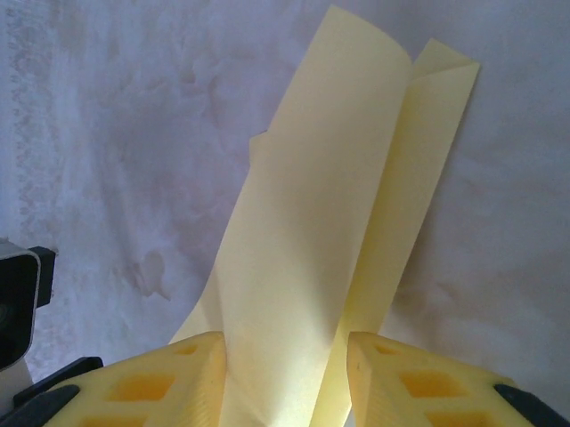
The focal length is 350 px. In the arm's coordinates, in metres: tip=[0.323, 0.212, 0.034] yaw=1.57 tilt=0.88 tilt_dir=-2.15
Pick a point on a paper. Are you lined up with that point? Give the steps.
Paper: pixel (321, 222)
Going straight down, the gripper lands at: (322, 335)
Error right in the image ≈ -0.001 m
Error up in the image ≈ 0.033 m
Image right, in the arm's axes = (cos(yaw), sin(yaw)) = (cos(1.57), sin(1.57)) = (0.001, 1.000)
Image up, in the arm's axes = (-sin(yaw), cos(yaw)) = (-1.000, 0.001)
Move = error right × image right + error up × image up = -0.001 × (0.001, 1.000) + 0.033 × (-1.000, 0.001) = (-0.033, -0.001) m
New position = tip + move = (0.323, 0.212) + (-0.033, -0.001) = (0.290, 0.211) m
Length of the move = √((-0.033)² + (-0.001)²) = 0.033 m
Lined up (within 0.02 m)? 0.033 ≥ 0.02, so no
